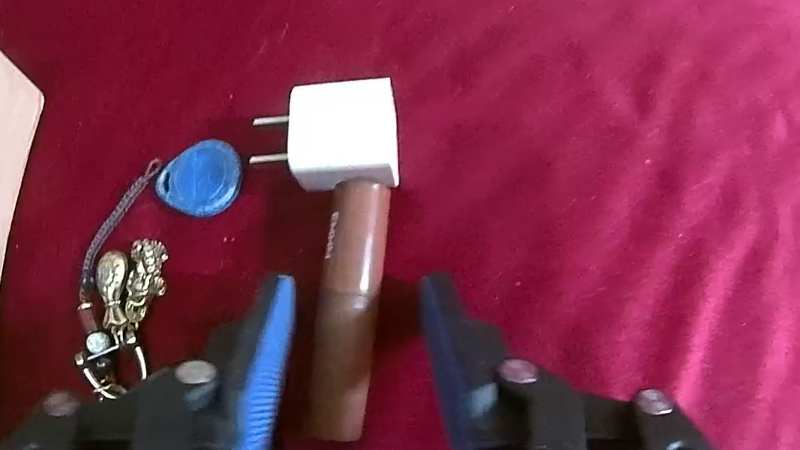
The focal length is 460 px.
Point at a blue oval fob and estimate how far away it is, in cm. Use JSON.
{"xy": [204, 178], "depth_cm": 15.0}
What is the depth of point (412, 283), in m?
0.133
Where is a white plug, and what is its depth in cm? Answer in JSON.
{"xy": [346, 135], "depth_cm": 12.7}
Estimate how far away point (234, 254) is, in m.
0.143
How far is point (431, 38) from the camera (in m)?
0.167
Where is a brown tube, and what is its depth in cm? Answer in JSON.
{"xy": [350, 305], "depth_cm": 11.9}
